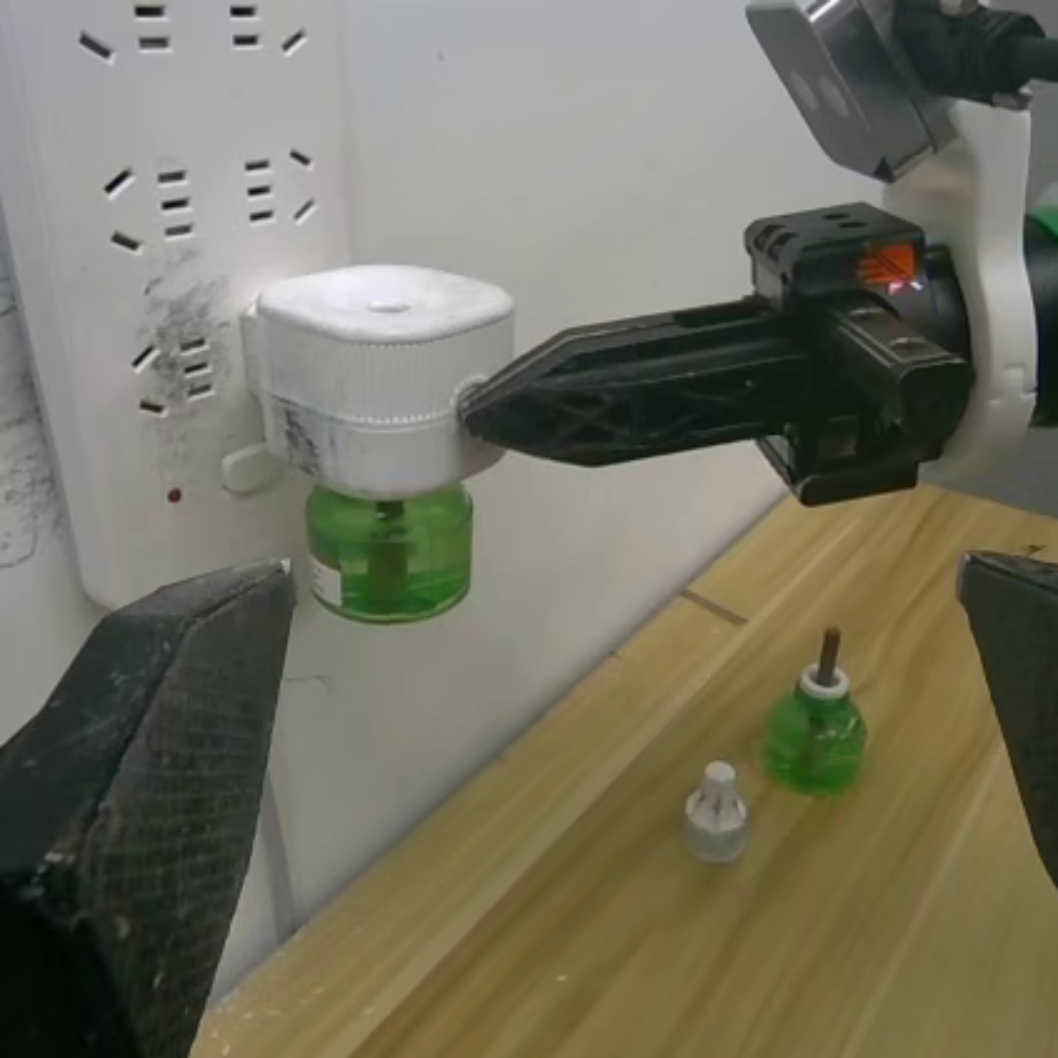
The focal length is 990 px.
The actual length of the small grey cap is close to 3.9cm.
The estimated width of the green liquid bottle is 3.6cm.
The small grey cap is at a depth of 39.1cm.
